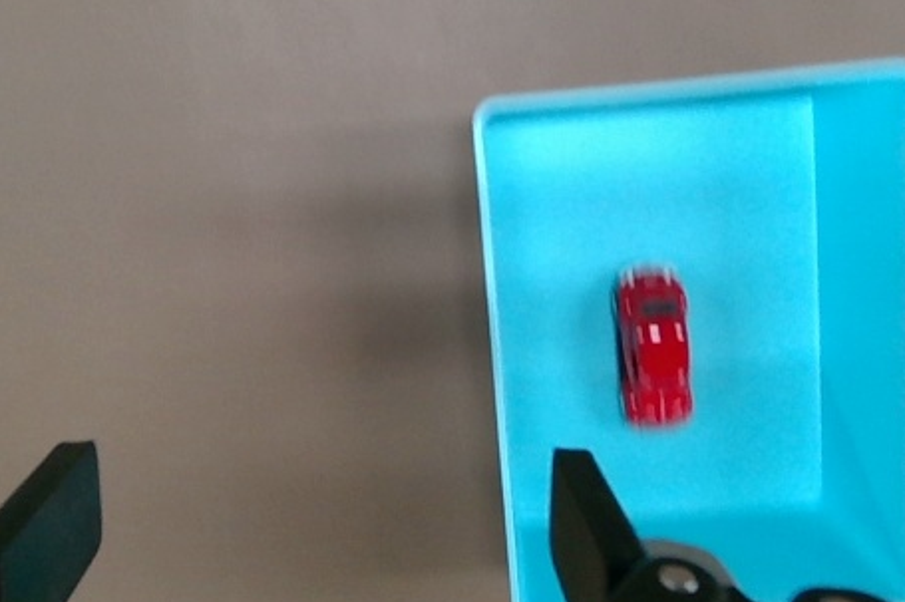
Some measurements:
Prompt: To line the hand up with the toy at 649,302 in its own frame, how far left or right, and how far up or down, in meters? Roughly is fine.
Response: The gripper should go 0.19 meters right and 0.05 meters down.

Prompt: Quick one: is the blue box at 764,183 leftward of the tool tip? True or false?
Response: False.

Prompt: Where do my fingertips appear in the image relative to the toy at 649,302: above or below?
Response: In the image, the fingertips are below the toy at 649,302.

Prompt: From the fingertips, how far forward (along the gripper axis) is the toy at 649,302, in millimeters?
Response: Around 327 millimeters to go.

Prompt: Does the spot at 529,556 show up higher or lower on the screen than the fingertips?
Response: The spot at 529,556 is lower in the image.

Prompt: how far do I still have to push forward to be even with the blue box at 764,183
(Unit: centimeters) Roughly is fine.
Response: About 35 centimeters along the axis.

